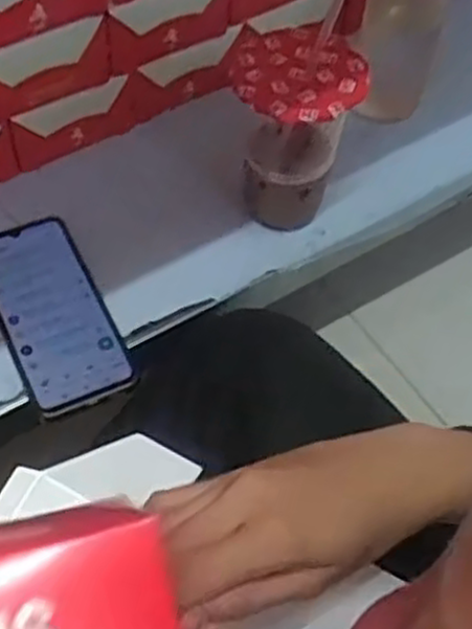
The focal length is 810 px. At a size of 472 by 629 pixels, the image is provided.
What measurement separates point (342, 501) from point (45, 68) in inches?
17.45

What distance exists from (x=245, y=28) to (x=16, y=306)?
1.119 ft

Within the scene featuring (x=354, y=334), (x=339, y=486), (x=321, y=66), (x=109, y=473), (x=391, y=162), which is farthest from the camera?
(x=354, y=334)

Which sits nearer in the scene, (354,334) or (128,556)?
(128,556)

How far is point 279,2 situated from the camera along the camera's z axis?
0.777m

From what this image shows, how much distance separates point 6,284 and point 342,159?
0.326 meters

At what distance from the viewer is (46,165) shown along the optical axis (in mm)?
705

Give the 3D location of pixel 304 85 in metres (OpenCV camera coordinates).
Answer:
(0.046, -0.158, 0.590)

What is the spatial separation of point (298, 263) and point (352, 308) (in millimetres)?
255

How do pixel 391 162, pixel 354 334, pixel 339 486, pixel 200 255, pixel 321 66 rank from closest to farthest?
pixel 339 486
pixel 321 66
pixel 200 255
pixel 391 162
pixel 354 334

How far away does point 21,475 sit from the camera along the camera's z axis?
54.4 centimetres

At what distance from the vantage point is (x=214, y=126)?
76.6 cm

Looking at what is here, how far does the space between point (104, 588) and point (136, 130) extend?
0.552 metres

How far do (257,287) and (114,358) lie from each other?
136mm

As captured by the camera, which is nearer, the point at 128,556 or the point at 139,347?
the point at 128,556

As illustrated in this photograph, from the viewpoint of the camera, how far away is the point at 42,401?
1.854 ft

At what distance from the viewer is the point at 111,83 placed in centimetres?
69.5

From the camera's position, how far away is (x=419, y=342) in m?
0.954

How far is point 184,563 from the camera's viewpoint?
1.049 feet

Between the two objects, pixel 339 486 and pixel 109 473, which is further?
pixel 109 473

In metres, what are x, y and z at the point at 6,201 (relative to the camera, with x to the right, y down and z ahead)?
(-0.195, -0.096, 0.690)

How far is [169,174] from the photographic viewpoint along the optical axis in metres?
0.751

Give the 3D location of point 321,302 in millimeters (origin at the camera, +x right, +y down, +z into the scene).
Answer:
(92, -11, 893)
